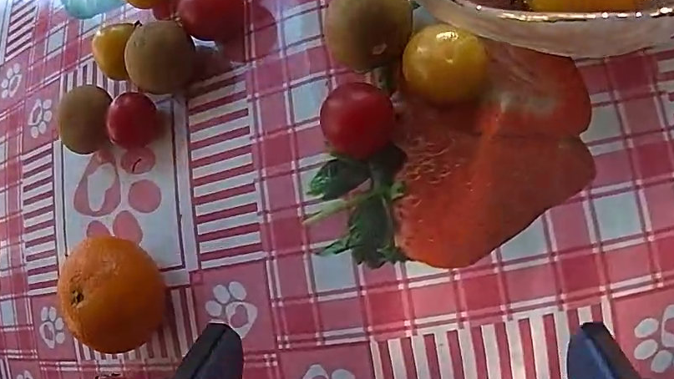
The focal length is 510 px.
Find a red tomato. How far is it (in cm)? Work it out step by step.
Pixel: (357, 118)
Edges: (345, 156), (369, 83)
Size in pixels = √((369 − 345)² + (156 − 83)²) = 77 px
Actual size ≈ 2.1 cm
Depth = focal length × actual size ÷ size in pixels = 510 × 2.1 ÷ 77 = 13.9 cm
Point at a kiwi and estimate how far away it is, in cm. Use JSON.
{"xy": [83, 107], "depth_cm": 15.9}
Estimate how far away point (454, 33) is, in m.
0.13
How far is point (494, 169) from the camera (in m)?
0.14
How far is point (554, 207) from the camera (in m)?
0.14
